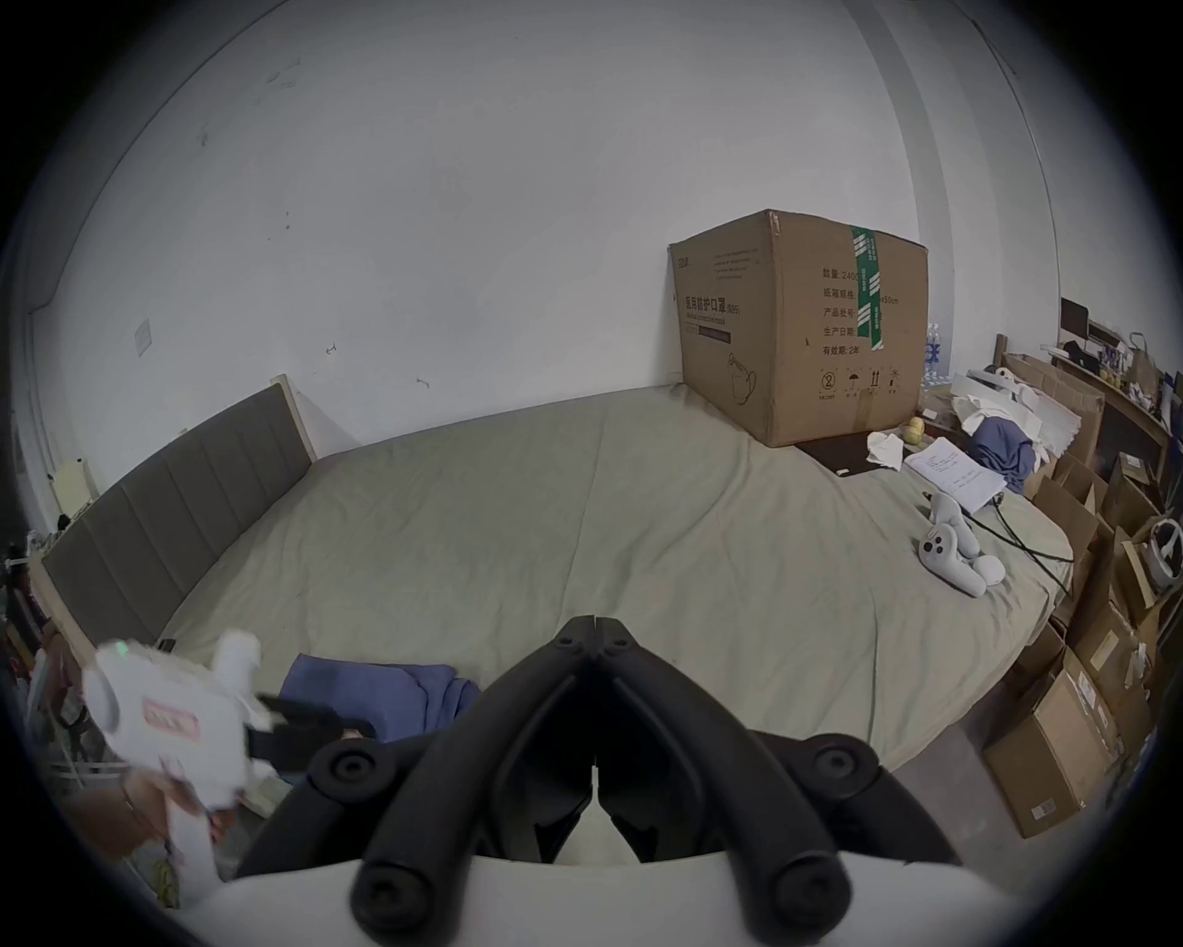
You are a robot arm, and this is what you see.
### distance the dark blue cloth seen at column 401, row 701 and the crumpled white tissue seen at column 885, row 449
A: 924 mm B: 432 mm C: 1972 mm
A: 924 mm

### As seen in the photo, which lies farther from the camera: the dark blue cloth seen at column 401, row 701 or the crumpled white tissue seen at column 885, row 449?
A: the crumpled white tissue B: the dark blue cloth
A: the crumpled white tissue

